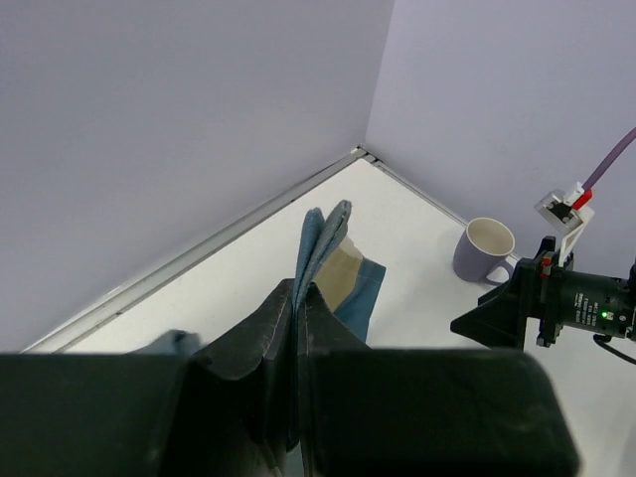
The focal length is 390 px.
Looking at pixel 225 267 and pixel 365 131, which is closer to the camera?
pixel 225 267

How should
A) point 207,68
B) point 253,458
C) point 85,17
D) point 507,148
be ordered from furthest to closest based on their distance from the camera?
1. point 507,148
2. point 207,68
3. point 85,17
4. point 253,458

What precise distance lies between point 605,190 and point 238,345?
2.440 feet

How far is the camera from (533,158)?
0.682 meters

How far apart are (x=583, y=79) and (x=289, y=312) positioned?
2.196 feet

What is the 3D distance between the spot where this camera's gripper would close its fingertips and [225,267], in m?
0.569

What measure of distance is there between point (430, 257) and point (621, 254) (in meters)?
0.319

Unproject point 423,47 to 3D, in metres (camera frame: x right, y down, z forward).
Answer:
(0.203, -0.365, 0.711)

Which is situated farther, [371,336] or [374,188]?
[374,188]

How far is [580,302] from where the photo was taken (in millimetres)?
366

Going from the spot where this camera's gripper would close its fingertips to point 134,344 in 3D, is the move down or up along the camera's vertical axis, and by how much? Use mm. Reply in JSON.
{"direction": "down", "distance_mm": 137}

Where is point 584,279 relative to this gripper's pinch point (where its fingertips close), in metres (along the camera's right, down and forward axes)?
(0.268, 0.017, 0.222)

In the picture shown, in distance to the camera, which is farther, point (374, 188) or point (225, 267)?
point (374, 188)

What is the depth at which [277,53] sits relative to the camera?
0.578 metres

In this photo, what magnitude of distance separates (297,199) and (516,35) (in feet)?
1.564

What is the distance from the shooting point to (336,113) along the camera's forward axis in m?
0.790

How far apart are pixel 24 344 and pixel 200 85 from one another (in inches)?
18.10

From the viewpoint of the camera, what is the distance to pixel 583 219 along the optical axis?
367 mm

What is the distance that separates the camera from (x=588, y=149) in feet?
2.011

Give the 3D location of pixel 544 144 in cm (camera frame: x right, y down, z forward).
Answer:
(39.4, -17.2, 65.7)

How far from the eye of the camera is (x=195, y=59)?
0.485 m

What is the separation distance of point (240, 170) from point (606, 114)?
22.85 inches

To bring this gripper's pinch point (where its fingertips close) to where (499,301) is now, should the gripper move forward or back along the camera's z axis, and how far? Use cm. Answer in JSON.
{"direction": "forward", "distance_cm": 24.4}

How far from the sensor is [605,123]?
58.0cm

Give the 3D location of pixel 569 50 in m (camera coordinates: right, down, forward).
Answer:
(0.375, -0.285, 0.562)

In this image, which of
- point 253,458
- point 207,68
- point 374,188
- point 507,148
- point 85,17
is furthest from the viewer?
point 374,188

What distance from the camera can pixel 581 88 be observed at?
577 millimetres
